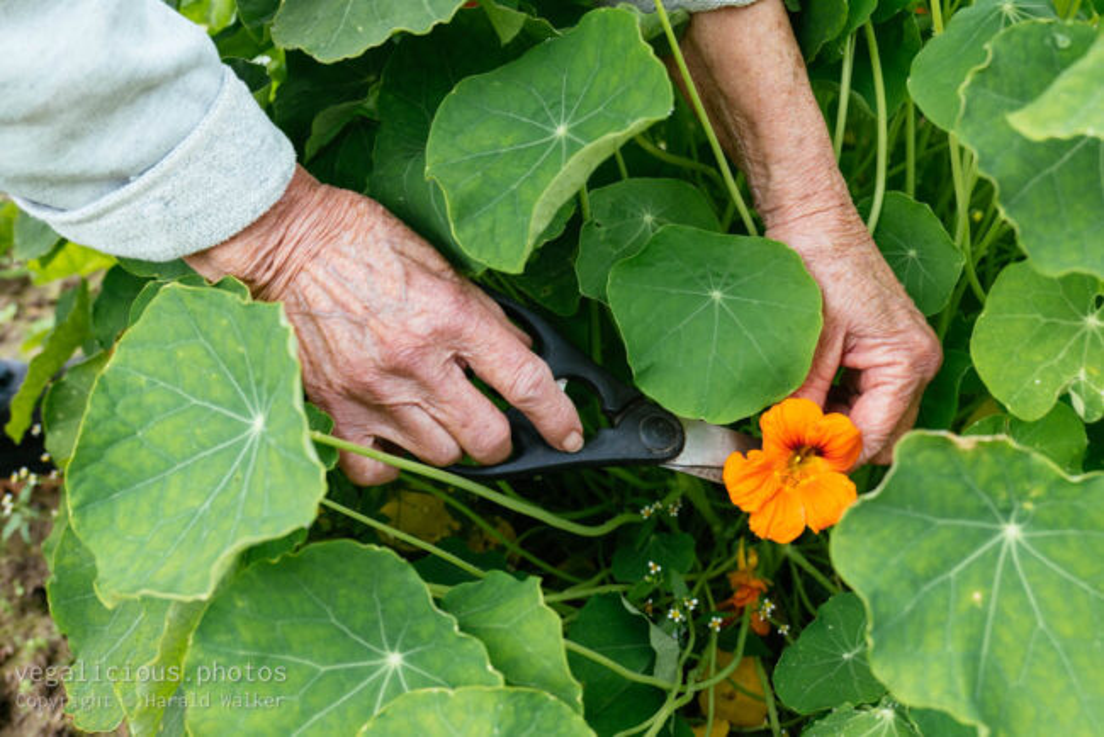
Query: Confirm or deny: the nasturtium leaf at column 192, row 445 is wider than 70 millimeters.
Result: Yes.
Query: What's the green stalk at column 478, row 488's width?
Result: 5 millimeters.
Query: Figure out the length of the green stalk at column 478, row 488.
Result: 151 millimeters.
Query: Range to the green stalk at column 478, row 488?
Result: 637 millimeters.
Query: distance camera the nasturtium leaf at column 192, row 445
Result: 585 millimeters.
